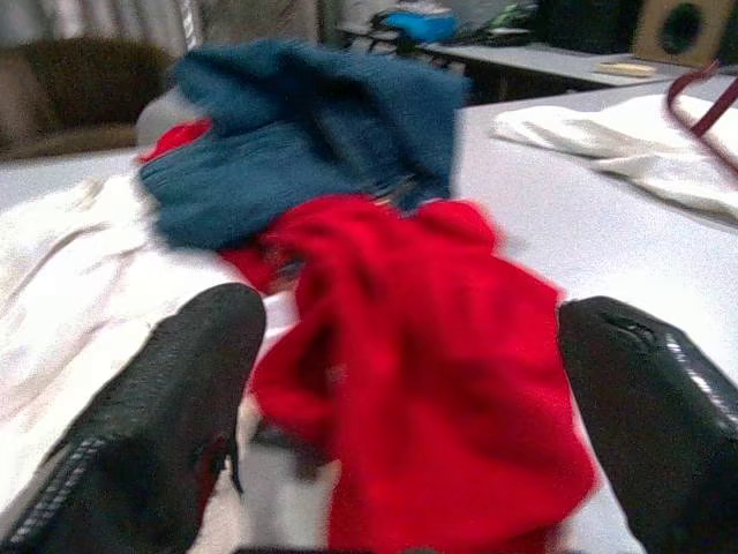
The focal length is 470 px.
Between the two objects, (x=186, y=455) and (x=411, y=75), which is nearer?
(x=186, y=455)

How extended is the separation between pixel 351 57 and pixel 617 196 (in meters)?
0.321

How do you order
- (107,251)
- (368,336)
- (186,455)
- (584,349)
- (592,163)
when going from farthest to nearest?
(592,163) > (107,251) > (368,336) > (584,349) > (186,455)

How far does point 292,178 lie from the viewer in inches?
12.67

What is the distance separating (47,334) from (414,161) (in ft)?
0.814

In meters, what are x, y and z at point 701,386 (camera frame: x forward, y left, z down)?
(0.064, -0.045, 0.015)

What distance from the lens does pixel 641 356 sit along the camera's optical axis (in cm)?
7.2

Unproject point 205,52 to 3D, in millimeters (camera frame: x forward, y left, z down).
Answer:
(340, 122, -164)

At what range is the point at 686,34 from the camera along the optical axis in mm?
1028

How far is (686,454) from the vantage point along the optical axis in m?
0.062

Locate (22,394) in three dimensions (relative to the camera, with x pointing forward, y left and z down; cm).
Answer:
(20.1, 15.1, 5.0)

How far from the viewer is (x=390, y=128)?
13.17 inches

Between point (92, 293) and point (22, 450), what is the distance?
0.319 feet

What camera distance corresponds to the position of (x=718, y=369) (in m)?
0.067

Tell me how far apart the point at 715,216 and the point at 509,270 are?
0.306 metres

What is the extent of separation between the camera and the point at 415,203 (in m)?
0.340

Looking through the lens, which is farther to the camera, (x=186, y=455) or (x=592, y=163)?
(x=592, y=163)

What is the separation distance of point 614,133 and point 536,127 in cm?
10.4

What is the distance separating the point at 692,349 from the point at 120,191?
44.2 centimetres

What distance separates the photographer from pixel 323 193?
319 mm

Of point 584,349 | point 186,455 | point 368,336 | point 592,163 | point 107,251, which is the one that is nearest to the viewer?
point 186,455

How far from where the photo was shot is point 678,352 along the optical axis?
70mm
